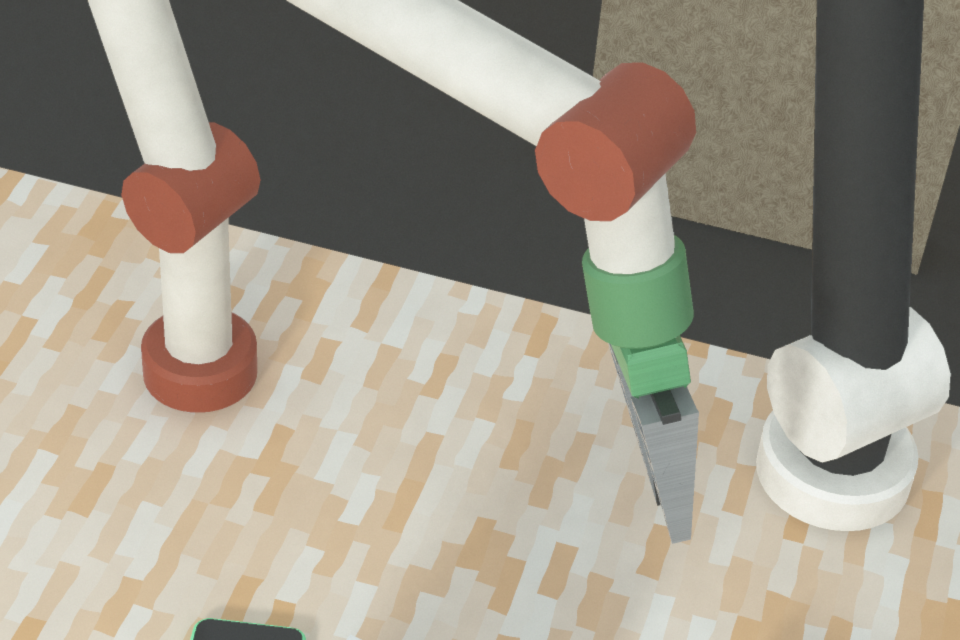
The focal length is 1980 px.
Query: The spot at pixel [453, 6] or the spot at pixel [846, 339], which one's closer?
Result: The spot at pixel [453, 6]
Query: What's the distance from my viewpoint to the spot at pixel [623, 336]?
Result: ~110 cm
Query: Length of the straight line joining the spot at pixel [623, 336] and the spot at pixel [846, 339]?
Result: ~22 cm
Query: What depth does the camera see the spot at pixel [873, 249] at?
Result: ~123 cm
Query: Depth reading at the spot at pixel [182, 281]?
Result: ~132 cm
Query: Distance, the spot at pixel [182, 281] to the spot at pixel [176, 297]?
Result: ~2 cm
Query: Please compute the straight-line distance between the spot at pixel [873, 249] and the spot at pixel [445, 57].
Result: ~32 cm
